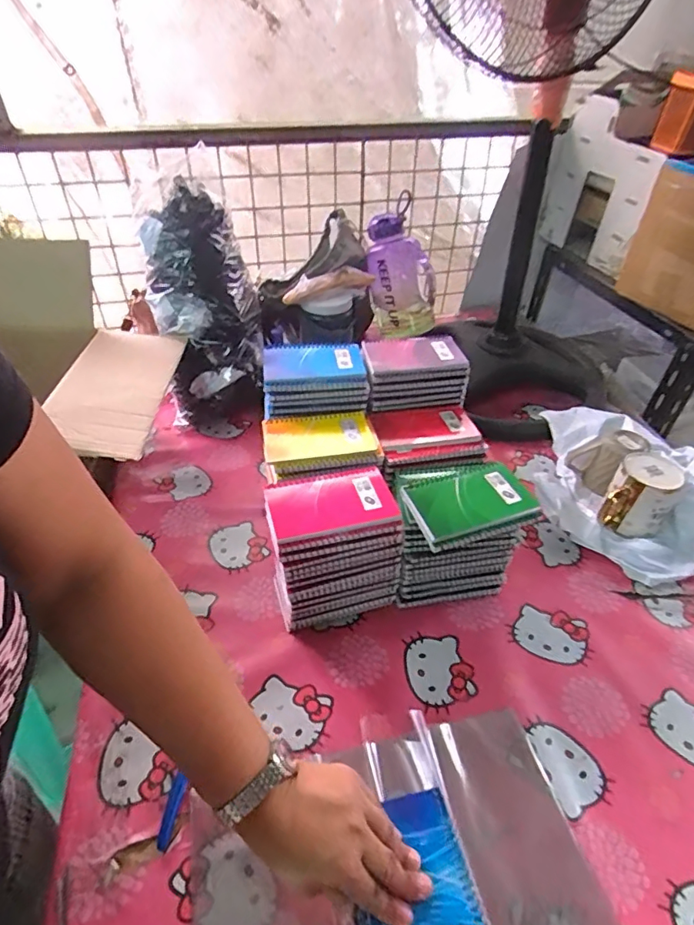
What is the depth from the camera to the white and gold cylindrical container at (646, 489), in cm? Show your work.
Opposite edges: (664, 456), (619, 535)
Physical span across the view ≈ 12.8 cm
Apparent span = √((664 − 619)² + (535 − 456)²) = 91 px
Focal length ≈ 520 px
Depth = focal length × physical span / apparent span = 520 × 12.8 / 91 = 73.1 cm
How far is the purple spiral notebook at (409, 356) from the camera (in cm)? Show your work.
Opposite edges: (365, 363), (465, 356)
Physical span across the view ≈ 14.1 cm
Apparent span = √((465 − 365)² + (363 − 356)²) = 100 px
Depth = focal length × physical span / apparent span = 520 × 14.1 / 100 = 73.3 cm
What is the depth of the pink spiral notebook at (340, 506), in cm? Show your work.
Opposite edges: (266, 518), (393, 495)
Physical span across the view ≈ 13.9 cm
Apparent span = √((393 − 266)² + (518 − 495)²) = 129 px
Depth = focal length × physical span / apparent span = 520 × 13.9 / 129 = 56.0 cm
